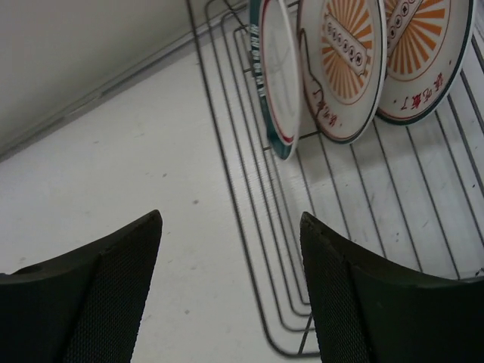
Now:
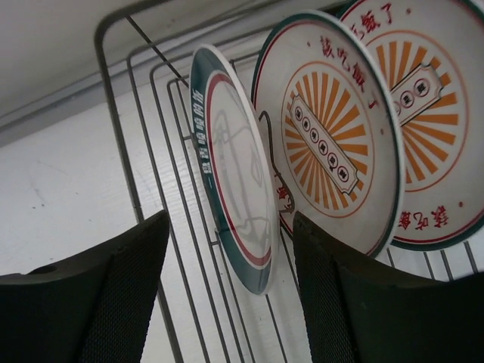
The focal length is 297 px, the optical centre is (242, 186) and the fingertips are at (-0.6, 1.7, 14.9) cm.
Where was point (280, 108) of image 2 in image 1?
[318, 31]
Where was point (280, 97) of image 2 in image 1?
[317, 22]
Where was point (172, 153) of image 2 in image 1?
[237, 87]
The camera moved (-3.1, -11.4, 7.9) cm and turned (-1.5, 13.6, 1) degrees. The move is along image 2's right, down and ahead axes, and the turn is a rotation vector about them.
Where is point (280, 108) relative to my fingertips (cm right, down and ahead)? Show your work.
Match in image 1: (318, 31)
Lens distortion: small
Without the rotation = (318, 31) rotated by (1.5, -13.6, -1) degrees = (244, 25)
Parallax in y = 25 - 108 = -83 px
Pixels from centre = 25 - 186 = -161 px
Depth = (focal length · move down - pixels from centre · move ahead) / parallax = (297 · (-11.4) - (-161) · 7.9) / (-83) = (-3385.8 - (-1271.9)) / (-83) = -2113.9 / (-83) = 25.5 cm
Right of the camera = (x - centre x) · depth / focal length = (280 - 242) · 25.5 / 297 = 3.3 cm
Down from the camera = (y - centre y) · depth / focal length = (108 - 186) · 25.5 / 297 = -6.7 cm
From the fingertips = (right, down, depth) - fingertips = (3.3, -6.7, 25.5) - (-0.6, 1.7, 14.9) = (3.9, -8.4, 10.6) cm
If I closed now, would that point be between the fingertips? no
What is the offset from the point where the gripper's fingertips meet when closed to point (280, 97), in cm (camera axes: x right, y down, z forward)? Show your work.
Match in image 1: (317, 22)
Lens distortion: small
Without the rotation = (317, 22) rotated by (1.5, -13.6, -1) degrees = (243, 16)
Parallax in y = 16 - 97 = -81 px
Pixels from centre = 16 - 186 = -170 px
Depth = (focal length · move down - pixels from centre · move ahead) / parallax = (297 · (-11.4) - (-170) · 7.9) / (-81) = (-3385.8 - (-1343)) / (-81) = -2042.8 / (-81) = 25.2 cm
Right of the camera = (x - centre x) · depth / focal length = (280 - 242) · 25.2 / 297 = 3.2 cm
Down from the camera = (y - centre y) · depth / focal length = (97 - 186) · 25.2 / 297 = -7.6 cm
From the fingertips = (right, down, depth) - fingertips = (3.2, -7.6, 25.2) - (-0.6, 1.7, 14.9) = (3.8, -9.3, 10.3) cm
If I closed now, would that point be between the fingertips? no
